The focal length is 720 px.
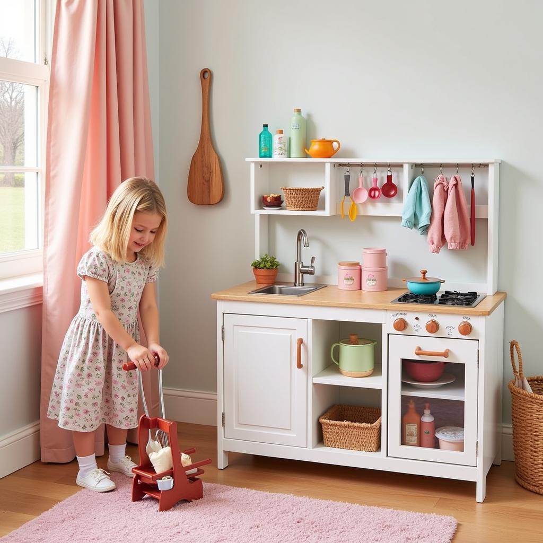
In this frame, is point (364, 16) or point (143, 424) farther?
point (364, 16)

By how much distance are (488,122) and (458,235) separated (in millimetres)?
512

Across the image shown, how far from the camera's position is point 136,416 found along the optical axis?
9.50 feet

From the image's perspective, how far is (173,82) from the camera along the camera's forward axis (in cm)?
358

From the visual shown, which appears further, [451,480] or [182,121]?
[182,121]

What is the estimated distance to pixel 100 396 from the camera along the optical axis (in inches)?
111

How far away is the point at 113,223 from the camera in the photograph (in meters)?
2.69

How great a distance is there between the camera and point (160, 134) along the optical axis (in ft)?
12.0

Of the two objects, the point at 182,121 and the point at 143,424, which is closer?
the point at 143,424

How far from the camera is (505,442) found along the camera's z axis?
3162 millimetres

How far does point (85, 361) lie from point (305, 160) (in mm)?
1274

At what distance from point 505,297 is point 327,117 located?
1.12 metres

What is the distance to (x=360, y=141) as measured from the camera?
325 cm

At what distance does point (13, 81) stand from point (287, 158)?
120 centimetres

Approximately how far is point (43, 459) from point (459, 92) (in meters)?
2.37

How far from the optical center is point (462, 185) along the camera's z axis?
3.07 metres

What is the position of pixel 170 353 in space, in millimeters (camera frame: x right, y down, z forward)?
(-525, 426, 3730)

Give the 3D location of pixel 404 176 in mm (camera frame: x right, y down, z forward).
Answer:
(568, -406, 3059)

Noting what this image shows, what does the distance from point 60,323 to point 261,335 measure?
842mm

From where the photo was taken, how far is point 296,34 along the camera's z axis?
331cm

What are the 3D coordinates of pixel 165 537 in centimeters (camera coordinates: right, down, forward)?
(-36, 90, 242)
